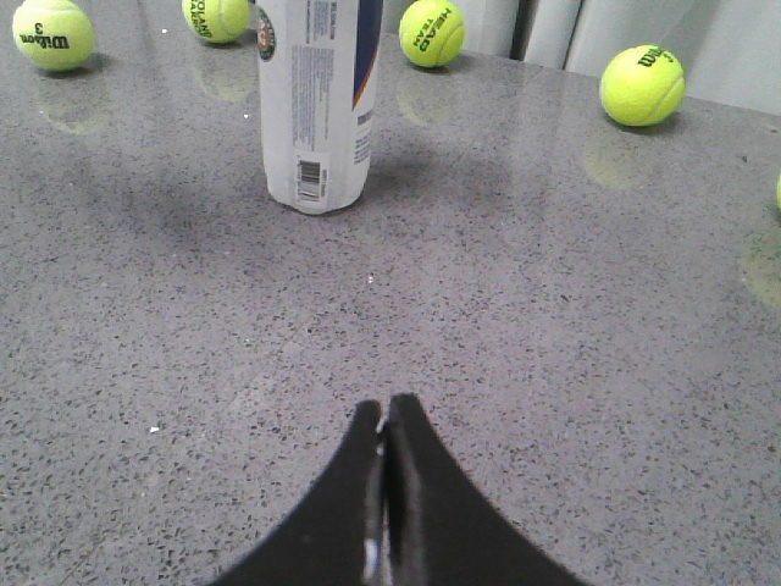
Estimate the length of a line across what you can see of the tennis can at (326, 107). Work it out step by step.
Actual span ~ 6.2 cm
Opposite edges: (260, 107), (372, 107)
Span in pixels = 372 - 260 = 112 px
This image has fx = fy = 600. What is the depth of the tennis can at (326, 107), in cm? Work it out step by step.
Depth = focal length * actual span / span in pixels = 600 * 6.2 / 112 = 33.2 cm
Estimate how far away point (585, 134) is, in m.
0.496
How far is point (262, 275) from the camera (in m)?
0.345
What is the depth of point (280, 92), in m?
0.313
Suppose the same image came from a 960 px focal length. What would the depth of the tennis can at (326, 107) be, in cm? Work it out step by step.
Depth = focal length * actual span / span in pixels = 960 * 6.2 / 112 = 53.1 cm
